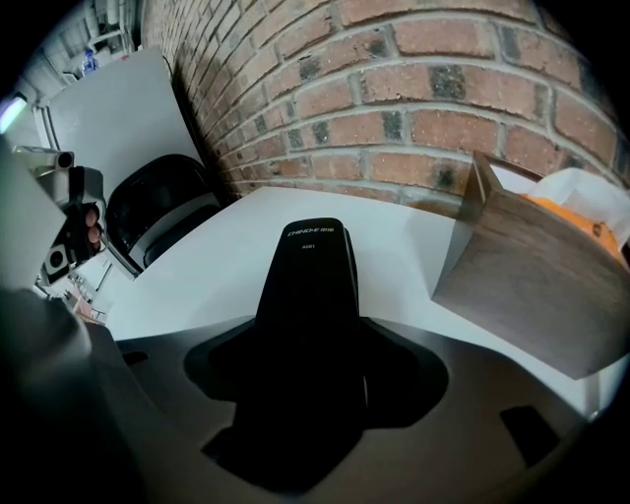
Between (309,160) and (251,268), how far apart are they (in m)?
0.24

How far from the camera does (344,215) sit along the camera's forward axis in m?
0.23

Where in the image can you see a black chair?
(157,212)

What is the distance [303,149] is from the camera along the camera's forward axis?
270mm

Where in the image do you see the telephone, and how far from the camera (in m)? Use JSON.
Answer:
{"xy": [310, 285], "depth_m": 0.098}

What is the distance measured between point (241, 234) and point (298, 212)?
11.6 centimetres

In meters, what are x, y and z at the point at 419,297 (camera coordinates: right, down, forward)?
(0.095, 0.045, 0.110)

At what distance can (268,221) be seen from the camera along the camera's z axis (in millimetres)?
272

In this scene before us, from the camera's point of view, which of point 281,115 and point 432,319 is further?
point 281,115

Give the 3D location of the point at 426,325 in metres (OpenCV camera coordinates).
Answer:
(0.092, 0.063, 0.092)

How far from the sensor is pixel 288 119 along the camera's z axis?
239mm

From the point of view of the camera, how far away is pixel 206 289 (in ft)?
0.59

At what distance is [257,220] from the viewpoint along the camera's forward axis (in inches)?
11.41

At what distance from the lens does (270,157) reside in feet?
1.14

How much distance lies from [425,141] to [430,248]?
0.453 feet

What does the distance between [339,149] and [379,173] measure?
0.268ft

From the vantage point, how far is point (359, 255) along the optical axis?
163 mm

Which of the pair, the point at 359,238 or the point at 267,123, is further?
the point at 267,123

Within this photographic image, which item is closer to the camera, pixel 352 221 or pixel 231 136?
pixel 352 221
